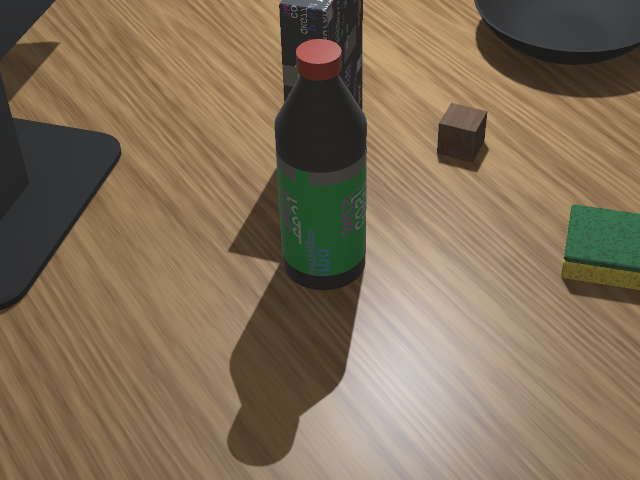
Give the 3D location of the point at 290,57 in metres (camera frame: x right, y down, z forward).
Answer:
(-0.023, -0.141, 0.838)

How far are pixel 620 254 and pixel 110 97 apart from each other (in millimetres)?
489

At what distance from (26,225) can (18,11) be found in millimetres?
179

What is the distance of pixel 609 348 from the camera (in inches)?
30.13

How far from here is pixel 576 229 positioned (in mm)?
823

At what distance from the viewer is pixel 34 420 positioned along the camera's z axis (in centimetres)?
72.9

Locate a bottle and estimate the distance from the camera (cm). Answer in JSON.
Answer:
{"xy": [321, 173], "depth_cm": 73.9}

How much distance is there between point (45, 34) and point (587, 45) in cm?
54.0

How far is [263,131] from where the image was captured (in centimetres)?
96.5

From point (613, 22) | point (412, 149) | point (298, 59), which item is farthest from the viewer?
point (613, 22)

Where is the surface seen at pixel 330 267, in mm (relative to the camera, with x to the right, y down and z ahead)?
(8, 20, 799)

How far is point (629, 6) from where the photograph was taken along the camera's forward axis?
3.519 ft

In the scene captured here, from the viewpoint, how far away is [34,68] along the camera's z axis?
1.049 meters

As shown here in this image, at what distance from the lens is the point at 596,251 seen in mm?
804

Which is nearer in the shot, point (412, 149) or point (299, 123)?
point (299, 123)

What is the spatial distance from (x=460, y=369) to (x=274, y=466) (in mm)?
150

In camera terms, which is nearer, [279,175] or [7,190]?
[279,175]

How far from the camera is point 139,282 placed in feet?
2.708
